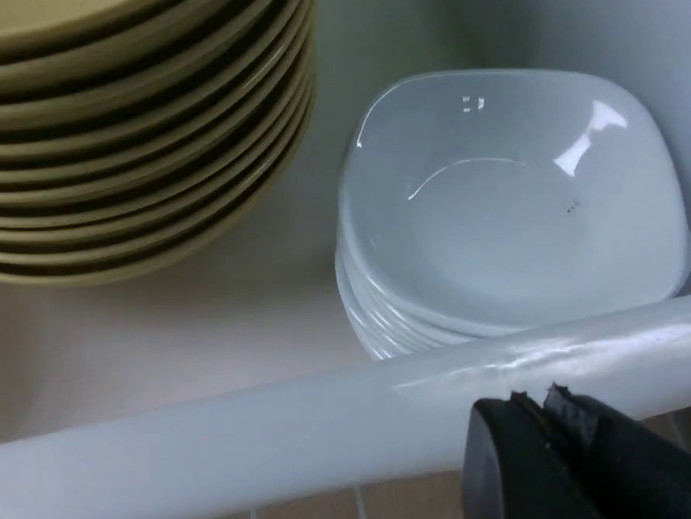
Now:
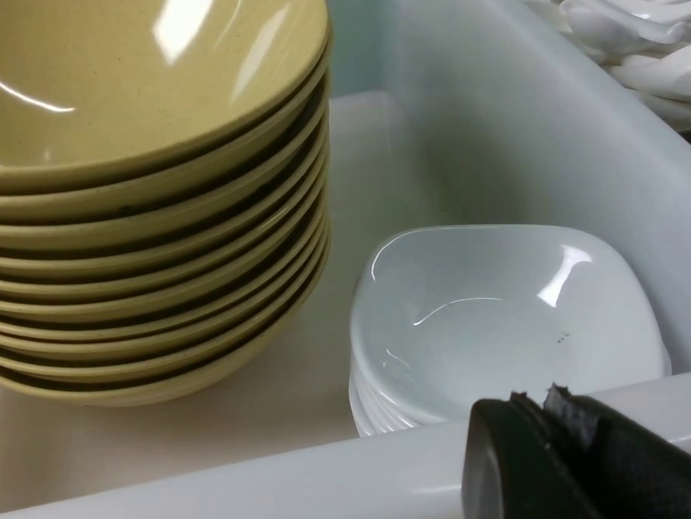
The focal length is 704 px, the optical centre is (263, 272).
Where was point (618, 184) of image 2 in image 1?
[658, 27]
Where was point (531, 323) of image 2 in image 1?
[543, 194]
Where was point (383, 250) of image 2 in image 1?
[377, 105]
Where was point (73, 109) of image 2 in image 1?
out of view
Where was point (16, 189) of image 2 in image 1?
out of view
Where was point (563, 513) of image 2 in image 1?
on the gripper
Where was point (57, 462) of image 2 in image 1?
[29, 332]
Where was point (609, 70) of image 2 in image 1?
out of view
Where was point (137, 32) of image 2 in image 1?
out of view
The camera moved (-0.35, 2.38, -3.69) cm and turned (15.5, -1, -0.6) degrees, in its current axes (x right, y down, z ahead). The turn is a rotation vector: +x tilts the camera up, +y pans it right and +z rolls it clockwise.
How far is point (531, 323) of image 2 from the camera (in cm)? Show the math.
Match in image 1: (543, 194)
Lens distortion: small
Corrected for the turn = (543, 194) rotated by (-15.5, 1, 0.6) degrees = (559, 389)
Disparity in y = 389 - 323 = 66 px
Pixels from centre = 389 - 272 = 117 px
Depth = (focal length * move down - pixels from centre * move ahead) / disparity = (704 * 2.38 - 117 * (-3.69)) / 66 = (1675.52 - (-431.73)) / 66 = 2107.25 / 66 = 31.9 cm
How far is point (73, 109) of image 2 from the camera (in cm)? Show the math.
Match in image 1: out of view, so can't triangulate
Depth: about 37.9 cm
